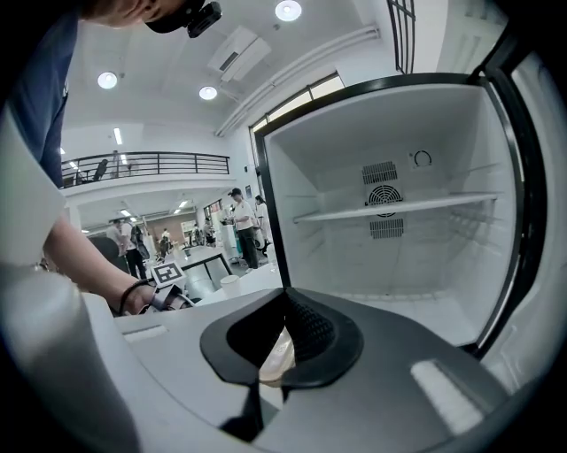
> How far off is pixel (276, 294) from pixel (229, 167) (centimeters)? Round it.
577
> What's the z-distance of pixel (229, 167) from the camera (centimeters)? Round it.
490
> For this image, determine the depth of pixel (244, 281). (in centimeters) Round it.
66
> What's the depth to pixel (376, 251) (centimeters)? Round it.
33
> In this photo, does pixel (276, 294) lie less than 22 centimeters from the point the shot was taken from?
yes
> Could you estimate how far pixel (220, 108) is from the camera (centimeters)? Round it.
356
